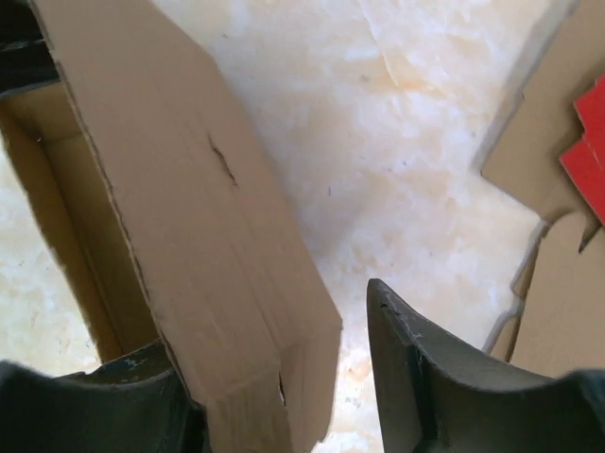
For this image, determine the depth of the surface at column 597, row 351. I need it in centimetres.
27.5 cm.

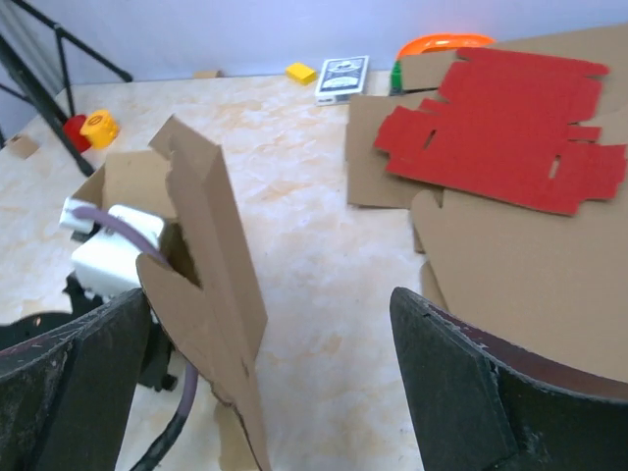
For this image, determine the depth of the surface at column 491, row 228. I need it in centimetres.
40.3 cm.

